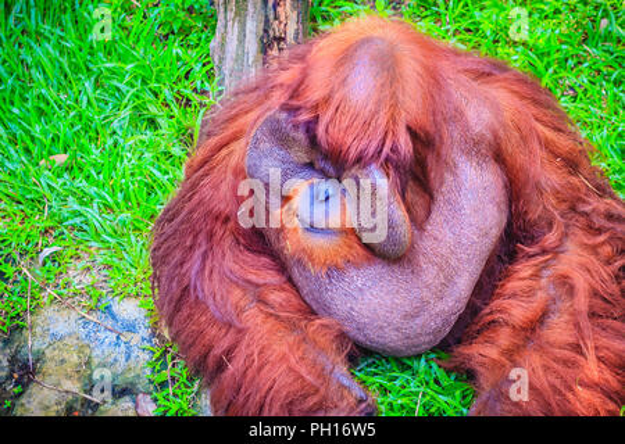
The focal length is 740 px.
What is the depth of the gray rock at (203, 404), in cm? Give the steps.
Edge pixels: (201, 389), (205, 416)
True size: about 9.2 cm
Size in pixels = sqrt((205 - 201)^2 + (416 - 389)^2) = 27 px
Distance from the camera = focal length * true size / size in pixels = 740 * 9.2 / 27 = 252.1 cm
